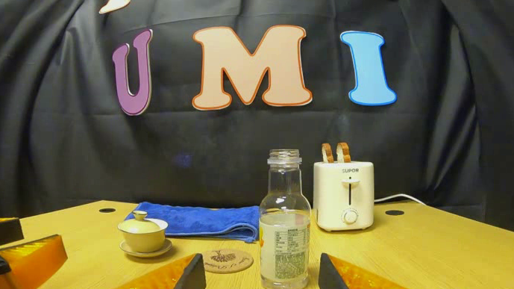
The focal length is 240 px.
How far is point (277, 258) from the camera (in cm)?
26.1
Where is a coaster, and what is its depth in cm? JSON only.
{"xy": [228, 261], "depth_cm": 36.2}
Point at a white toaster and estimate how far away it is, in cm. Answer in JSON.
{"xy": [343, 195], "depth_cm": 49.4}
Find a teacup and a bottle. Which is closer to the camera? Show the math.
Teacup: pixel (142, 234), depth ≈ 32.5 cm
Bottle: pixel (284, 222), depth ≈ 26.1 cm
Depths: 26.1 < 32.5
Closer: bottle
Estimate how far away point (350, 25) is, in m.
0.71
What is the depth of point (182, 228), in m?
0.48
